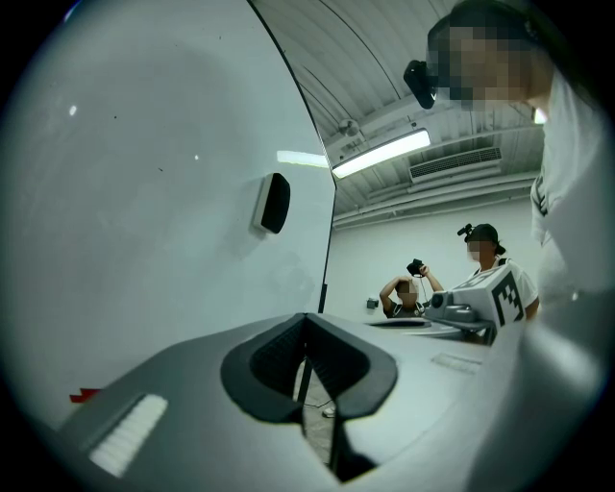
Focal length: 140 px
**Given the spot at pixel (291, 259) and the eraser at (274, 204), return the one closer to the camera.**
eraser at (274, 204)

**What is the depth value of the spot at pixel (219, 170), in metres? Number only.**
0.171

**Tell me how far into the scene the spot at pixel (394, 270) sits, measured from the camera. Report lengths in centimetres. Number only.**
197.6

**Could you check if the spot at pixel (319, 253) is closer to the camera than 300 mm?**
No

